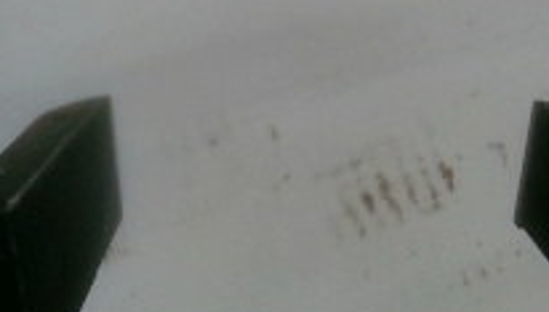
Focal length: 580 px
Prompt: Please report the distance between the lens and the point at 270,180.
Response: Depth: 11.8 inches.

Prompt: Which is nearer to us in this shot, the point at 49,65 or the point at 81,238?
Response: I'd say the point at 81,238.

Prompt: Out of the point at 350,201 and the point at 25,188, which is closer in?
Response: The point at 25,188, it seems.

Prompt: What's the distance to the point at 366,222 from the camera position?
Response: Estimated at 12.0 inches.

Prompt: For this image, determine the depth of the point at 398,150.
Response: I'd say 12.1 inches.

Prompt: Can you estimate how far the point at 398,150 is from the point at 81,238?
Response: My estimate is 9.4 inches.

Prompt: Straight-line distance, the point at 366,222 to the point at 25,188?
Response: Around 9.7 inches, point to point.

